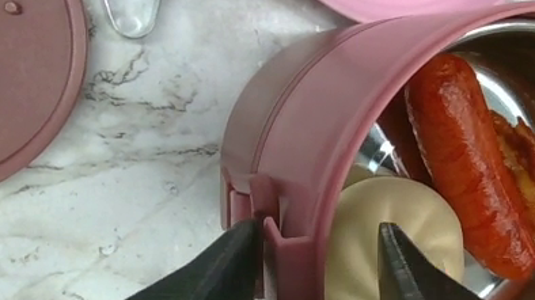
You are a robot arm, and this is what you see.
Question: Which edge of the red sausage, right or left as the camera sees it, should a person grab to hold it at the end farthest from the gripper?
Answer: right

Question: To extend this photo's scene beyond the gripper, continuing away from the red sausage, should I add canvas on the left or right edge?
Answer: left

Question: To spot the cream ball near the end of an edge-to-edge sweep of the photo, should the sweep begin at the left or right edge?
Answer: left

